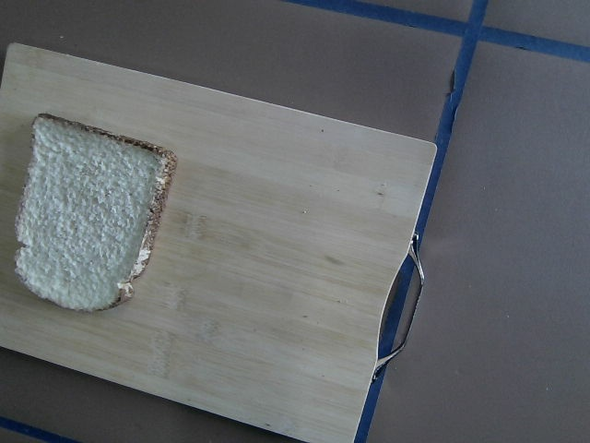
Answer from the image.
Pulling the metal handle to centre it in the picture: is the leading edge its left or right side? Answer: Left
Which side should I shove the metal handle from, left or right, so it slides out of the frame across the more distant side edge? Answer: Right
